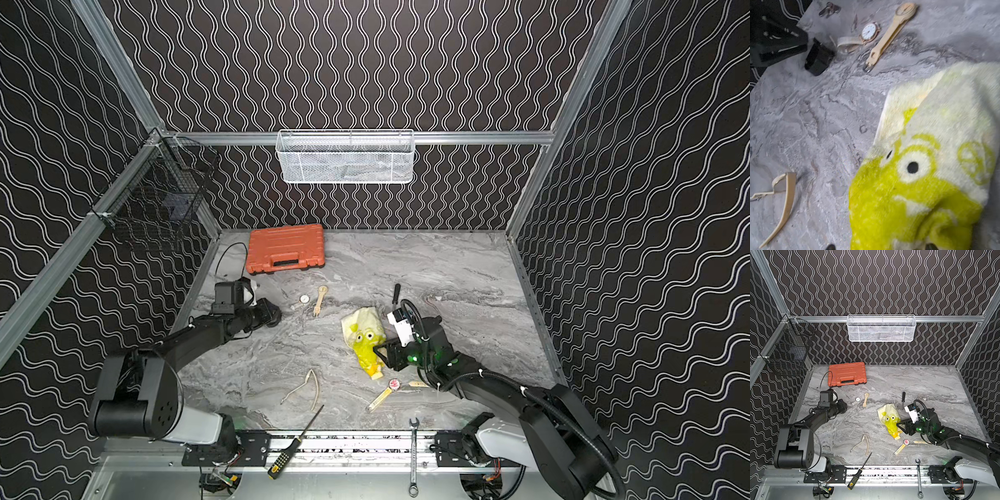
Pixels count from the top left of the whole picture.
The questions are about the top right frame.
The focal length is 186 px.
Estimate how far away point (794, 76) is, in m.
0.427
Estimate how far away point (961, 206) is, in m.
0.127
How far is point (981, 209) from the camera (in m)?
0.130
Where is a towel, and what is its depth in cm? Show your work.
Pixel: (926, 165)
Endpoints: (850, 186), (988, 193)
Size in the image = √((988 - 850)² + (193 - 186)²) = 138 px
Actual size ≈ 11.0 cm
Depth = focal length × actual size / size in the image = 186 × 11.0 / 138 = 14.8 cm
